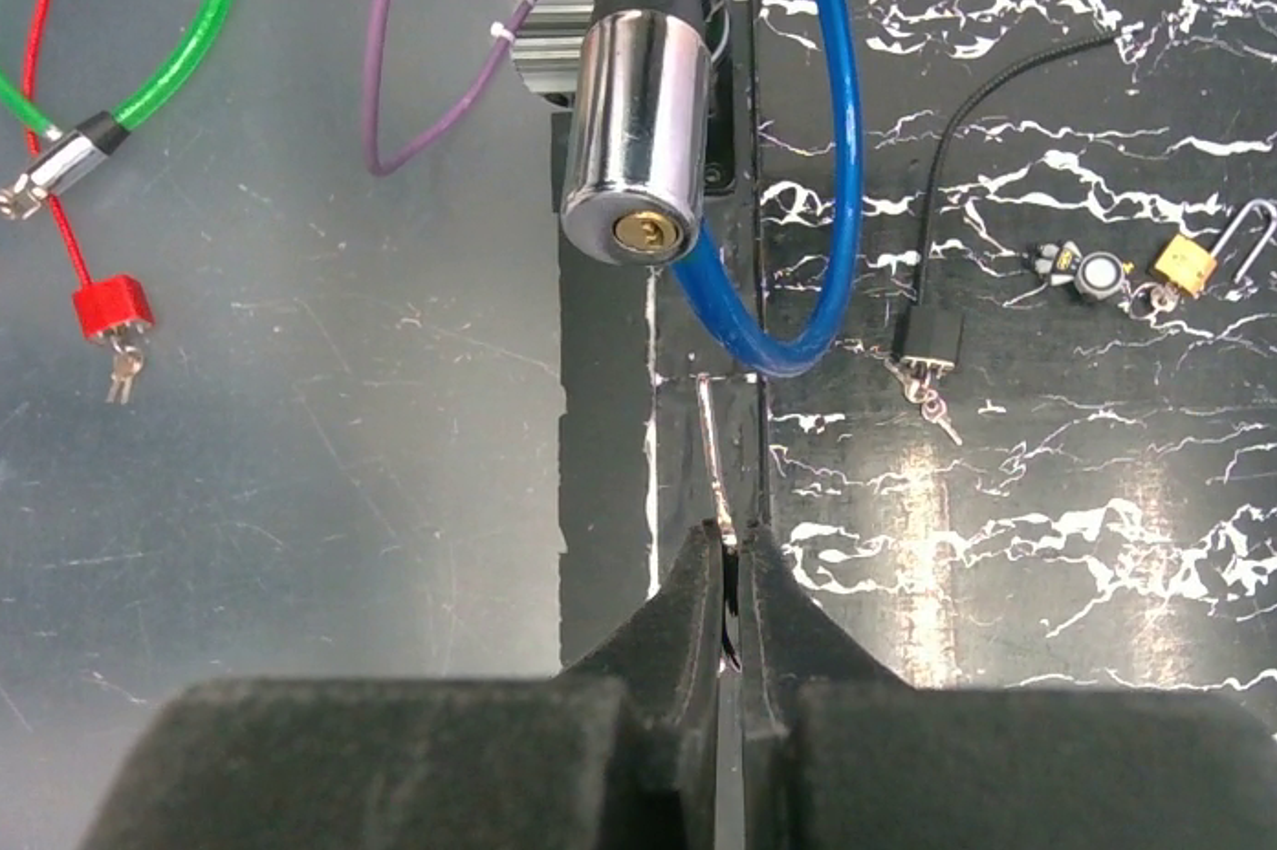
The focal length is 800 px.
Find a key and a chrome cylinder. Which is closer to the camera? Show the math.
Key: pixel (129, 356), depth: about 47.1 cm
Chrome cylinder: pixel (631, 207), depth: about 13.3 cm
Comparison: 13.3 < 47.1
Closer to the camera: chrome cylinder
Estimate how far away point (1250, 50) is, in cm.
48.7
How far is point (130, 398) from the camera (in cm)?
47.2
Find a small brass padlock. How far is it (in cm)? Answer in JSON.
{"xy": [1186, 264], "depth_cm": 46.4}
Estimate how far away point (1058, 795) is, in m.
0.031
